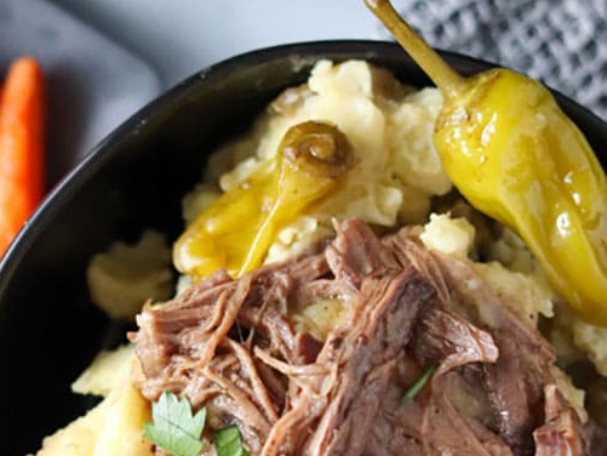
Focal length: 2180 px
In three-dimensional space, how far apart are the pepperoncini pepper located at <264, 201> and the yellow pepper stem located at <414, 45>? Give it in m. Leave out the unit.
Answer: 0.044
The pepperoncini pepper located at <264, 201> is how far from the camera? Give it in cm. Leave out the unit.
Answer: 44.7
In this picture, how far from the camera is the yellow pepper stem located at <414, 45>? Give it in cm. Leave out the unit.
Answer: 44.0
